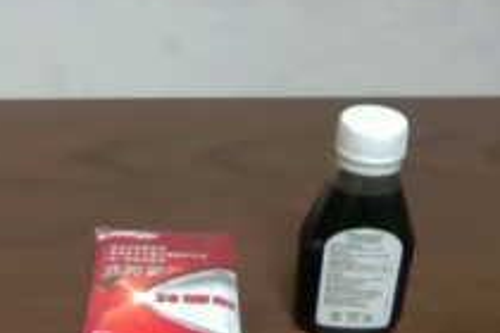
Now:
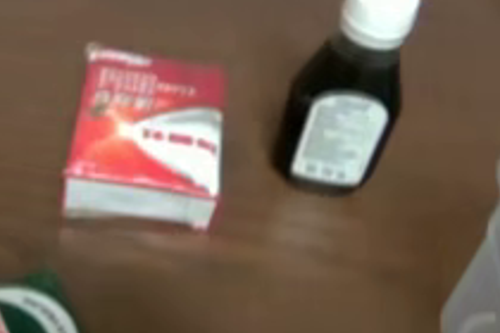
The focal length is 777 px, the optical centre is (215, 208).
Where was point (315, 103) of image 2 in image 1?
[326, 244]
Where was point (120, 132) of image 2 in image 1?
[133, 299]
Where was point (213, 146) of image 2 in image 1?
[230, 303]
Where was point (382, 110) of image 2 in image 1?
[395, 239]
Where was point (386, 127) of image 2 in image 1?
[404, 258]
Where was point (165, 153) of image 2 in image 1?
[182, 312]
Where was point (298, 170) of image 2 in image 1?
[323, 319]
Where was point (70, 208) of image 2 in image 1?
out of view
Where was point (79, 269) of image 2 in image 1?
out of view
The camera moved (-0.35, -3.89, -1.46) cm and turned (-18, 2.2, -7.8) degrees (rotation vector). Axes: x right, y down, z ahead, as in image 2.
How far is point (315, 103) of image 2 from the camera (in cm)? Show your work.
In image 1: (326, 244)
Lens distortion: small
Corrected for the turn = (326, 244) rotated by (18, -2.2, 7.8) degrees = (310, 9)
Parallax in y = 9 - 103 = -94 px
Pixels from centre = 9 - 208 = -199 px
Depth = (focal length * move down - pixels from centre * move ahead) / parallax = (777 * (-3.89) - (-199) * (-1.46)) / (-94) = (-3022.53 - 290.54) / (-94) = -3313.07 / (-94) = 35.2 cm
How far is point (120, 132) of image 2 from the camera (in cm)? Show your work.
In image 1: (133, 299)
Lens distortion: small
Corrected for the turn = (133, 299) rotated by (18, -2.2, 7.8) degrees = (106, 39)
Parallax in y = 39 - 132 = -93 px
Pixels from centre = 39 - 208 = -169 px
Depth = (focal length * move down - pixels from centre * move ahead) / parallax = (777 * (-3.89) - (-169) * (-1.46)) / (-93) = (-3022.53 - 246.74) / (-93) = -3269.27 / (-93) = 35.2 cm
